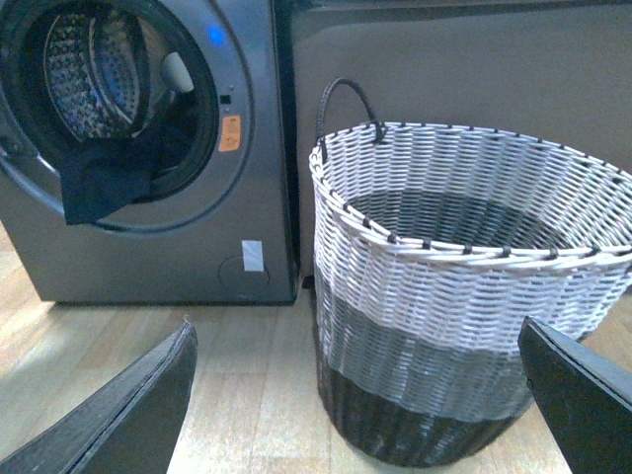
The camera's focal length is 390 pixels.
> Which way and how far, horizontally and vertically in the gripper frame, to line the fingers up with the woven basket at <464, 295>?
right 11.9 cm and down 14.0 cm
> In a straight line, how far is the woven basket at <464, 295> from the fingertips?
26.8 cm
